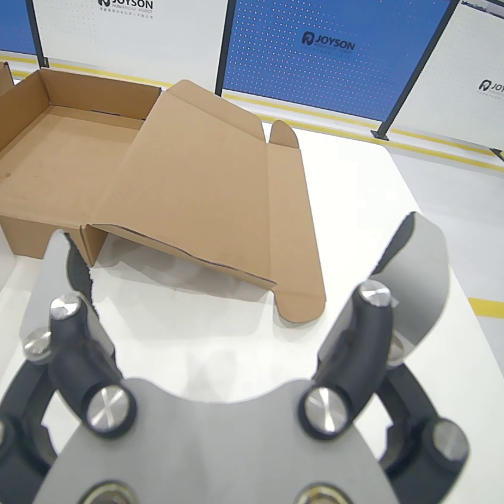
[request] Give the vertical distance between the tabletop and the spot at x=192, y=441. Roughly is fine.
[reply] Measured up from the tabletop, the spot at x=192, y=441 is at 214 millimetres.
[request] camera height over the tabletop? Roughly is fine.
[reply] The camera is 284 millimetres above the tabletop.
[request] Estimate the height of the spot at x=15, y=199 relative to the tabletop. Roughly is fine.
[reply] Relative to the tabletop, the height of the spot at x=15, y=199 is 0 millimetres.
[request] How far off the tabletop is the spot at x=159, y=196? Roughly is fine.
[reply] Relative to the tabletop, the height of the spot at x=159, y=196 is 57 millimetres.
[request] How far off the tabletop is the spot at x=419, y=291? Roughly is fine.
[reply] Measured up from the tabletop, the spot at x=419, y=291 is at 220 millimetres.
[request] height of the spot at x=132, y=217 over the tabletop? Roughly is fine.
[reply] The spot at x=132, y=217 is 63 millimetres above the tabletop.
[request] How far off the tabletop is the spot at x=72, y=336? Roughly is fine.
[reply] Relative to the tabletop, the height of the spot at x=72, y=336 is 203 millimetres.
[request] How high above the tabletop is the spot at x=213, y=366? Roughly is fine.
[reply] The spot at x=213, y=366 is 0 millimetres above the tabletop.
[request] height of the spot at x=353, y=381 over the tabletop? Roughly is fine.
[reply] The spot at x=353, y=381 is 216 millimetres above the tabletop.
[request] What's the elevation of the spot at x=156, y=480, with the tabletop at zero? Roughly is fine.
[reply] The spot at x=156, y=480 is 214 millimetres above the tabletop.
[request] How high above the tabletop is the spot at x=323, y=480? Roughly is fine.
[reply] The spot at x=323, y=480 is 219 millimetres above the tabletop.
